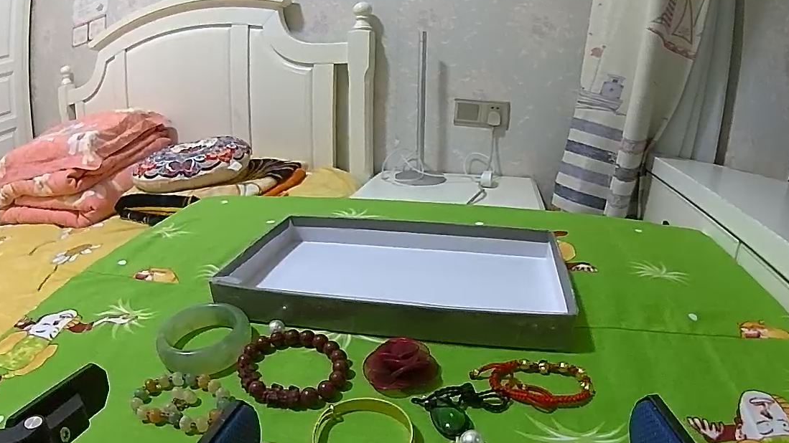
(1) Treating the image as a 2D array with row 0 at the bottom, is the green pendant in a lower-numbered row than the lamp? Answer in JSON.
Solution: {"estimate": "yes"}
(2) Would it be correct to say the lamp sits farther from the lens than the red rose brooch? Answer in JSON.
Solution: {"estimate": "yes"}
